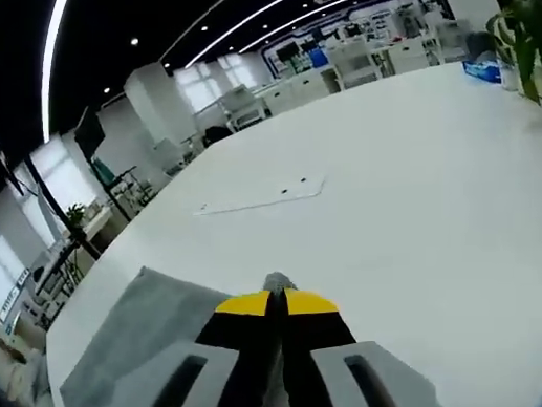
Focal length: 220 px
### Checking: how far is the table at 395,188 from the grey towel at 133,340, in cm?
The distance of the table at 395,188 from the grey towel at 133,340 is about 38.2 centimetres.

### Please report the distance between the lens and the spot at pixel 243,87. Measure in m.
Looking through the camera, the spot at pixel 243,87 is about 2.559 metres away.

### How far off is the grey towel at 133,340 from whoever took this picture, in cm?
The depth of the grey towel at 133,340 is 21.5 centimetres.

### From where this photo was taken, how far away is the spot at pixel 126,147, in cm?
Seen from the camera, the spot at pixel 126,147 lies at a depth of 401.5 centimetres.

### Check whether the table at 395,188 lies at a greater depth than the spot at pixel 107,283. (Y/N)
N

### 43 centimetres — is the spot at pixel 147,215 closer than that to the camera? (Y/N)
N

